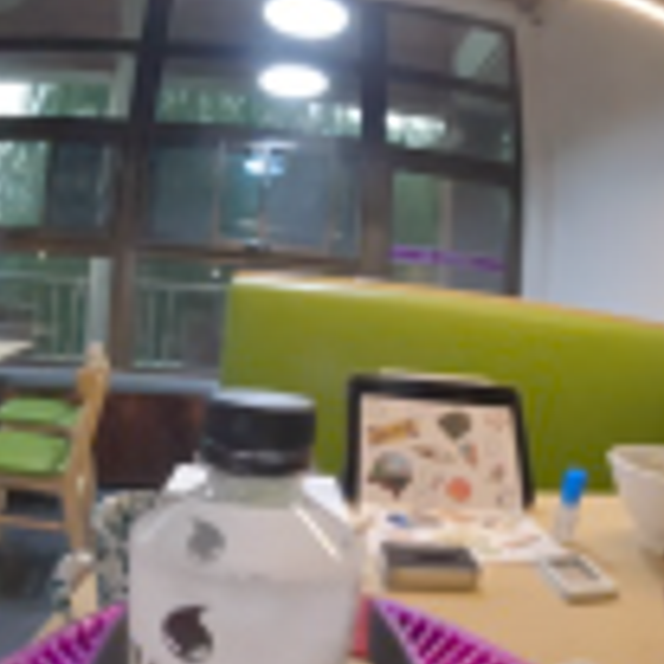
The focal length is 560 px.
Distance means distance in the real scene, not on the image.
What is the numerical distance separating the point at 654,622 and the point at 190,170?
9.567 feet

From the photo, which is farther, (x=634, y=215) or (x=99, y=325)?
(x=99, y=325)

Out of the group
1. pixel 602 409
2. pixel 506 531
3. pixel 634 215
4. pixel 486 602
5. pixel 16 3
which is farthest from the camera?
pixel 16 3

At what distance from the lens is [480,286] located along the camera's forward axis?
3183mm

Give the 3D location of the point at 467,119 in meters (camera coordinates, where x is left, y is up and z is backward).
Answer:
(-0.841, 1.288, -3.171)

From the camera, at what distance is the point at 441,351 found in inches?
51.17

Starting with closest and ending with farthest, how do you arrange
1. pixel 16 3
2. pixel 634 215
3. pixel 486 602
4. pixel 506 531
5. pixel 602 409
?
1. pixel 486 602
2. pixel 506 531
3. pixel 602 409
4. pixel 634 215
5. pixel 16 3

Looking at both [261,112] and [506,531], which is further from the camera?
[261,112]

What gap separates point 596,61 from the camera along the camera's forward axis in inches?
85.46

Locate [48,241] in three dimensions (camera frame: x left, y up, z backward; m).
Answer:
(1.472, 0.509, -2.682)

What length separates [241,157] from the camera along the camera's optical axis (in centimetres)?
293.0

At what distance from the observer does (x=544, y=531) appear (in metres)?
0.599

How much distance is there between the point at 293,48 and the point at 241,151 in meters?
0.721

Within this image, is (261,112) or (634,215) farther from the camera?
(261,112)

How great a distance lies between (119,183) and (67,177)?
0.293 metres

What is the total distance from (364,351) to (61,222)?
84.80 inches

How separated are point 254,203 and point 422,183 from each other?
3.101 feet

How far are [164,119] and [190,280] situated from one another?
36.01 inches

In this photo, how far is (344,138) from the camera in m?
3.035

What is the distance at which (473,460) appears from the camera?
70.4 centimetres

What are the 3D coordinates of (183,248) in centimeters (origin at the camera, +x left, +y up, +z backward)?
(76.6, 45.1, -286.9)

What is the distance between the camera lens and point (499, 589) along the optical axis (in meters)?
0.451

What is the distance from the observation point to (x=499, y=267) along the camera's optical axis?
3.203m
